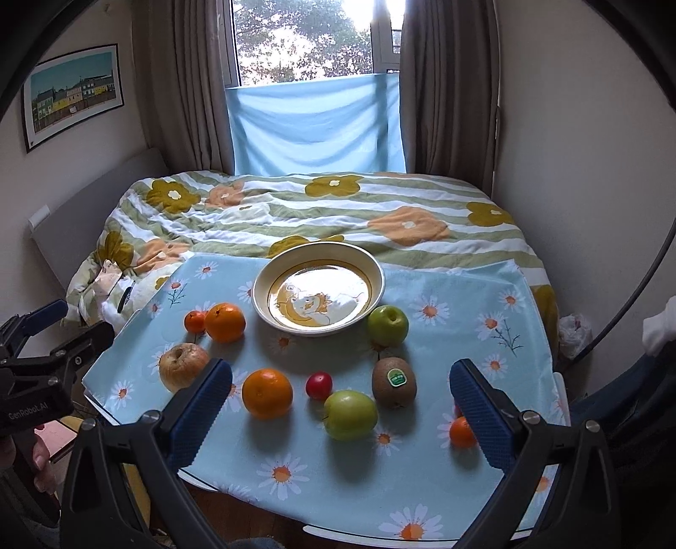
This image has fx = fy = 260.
From the lens, the surface at 445,133 is about one thousand one hundred seventy-eight millimetres away.
The surface at 409,337 appears at a camera distance of three hundred thirty-five millimetres.
The 3D distance between the surface at 412,316 and the surface at 342,454 comes to two hundred twelve millimetres.
The distance from the camera to the surface at 285,94 comes out to one thousand two hundred thirty-one millimetres.
The front-to-back separation from the surface at 518,320 back to the surface at 286,235 is five hundred sixty-six millimetres.
The estimated depth of the surface at 342,454 from the camera is two hundred thirty millimetres.
